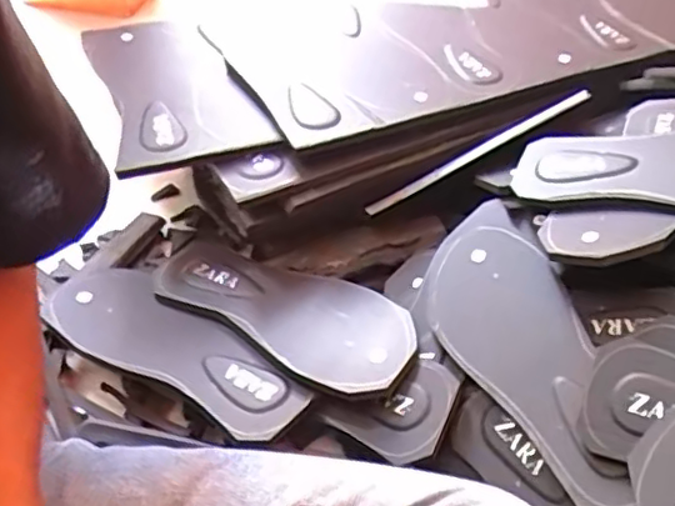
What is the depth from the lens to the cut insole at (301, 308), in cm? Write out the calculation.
Opposite edges: (164, 263), (407, 366)
Physical size parallel to the image plane: about 22.1 cm
Apparent size = sqrt((407 - 164)^2 + (366 - 263)^2) = 264 px
Focal length: about 700 px
Distance from the camera = focal length * physical size / apparent size = 700 * 22.1 / 264 = 58.6 cm
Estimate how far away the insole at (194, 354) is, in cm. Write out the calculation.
Opposite edges: (65, 281), (281, 431)
Physical size parallel to the image plane: about 21.1 cm
Apparent size = sqrt((281 - 65)^2 + (431 - 281)^2) = 263 px
Distance from the camera = focal length * physical size / apparent size = 700 * 21.1 / 263 = 56.2 cm
